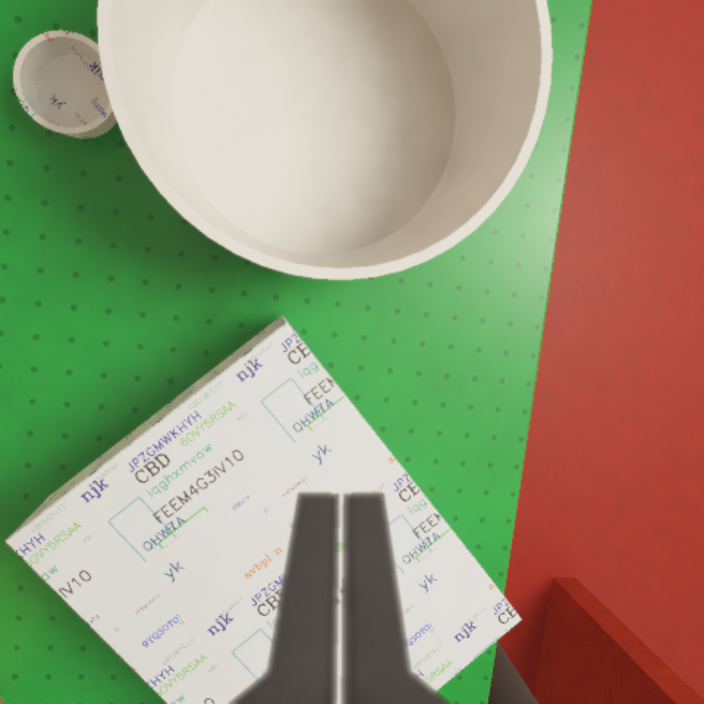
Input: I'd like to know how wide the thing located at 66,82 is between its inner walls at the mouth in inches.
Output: 1.7
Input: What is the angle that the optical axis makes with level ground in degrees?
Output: 79
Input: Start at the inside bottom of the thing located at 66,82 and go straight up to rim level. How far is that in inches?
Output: 0.7
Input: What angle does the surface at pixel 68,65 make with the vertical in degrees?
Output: 90
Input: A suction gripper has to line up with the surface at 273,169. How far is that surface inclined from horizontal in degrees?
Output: 0
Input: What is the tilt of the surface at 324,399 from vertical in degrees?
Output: 90
